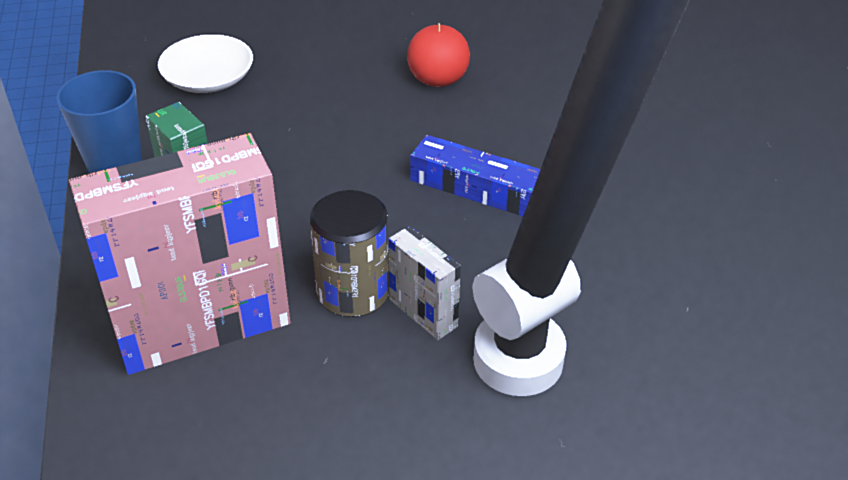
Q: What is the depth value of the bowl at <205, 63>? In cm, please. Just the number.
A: 133
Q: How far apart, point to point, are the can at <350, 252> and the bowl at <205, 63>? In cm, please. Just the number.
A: 50
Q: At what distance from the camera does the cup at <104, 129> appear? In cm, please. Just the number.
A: 109
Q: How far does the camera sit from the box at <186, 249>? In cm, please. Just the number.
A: 89
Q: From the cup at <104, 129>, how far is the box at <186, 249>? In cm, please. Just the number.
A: 27
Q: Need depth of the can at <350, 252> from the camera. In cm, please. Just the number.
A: 95
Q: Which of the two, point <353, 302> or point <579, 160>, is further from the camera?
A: point <353, 302>
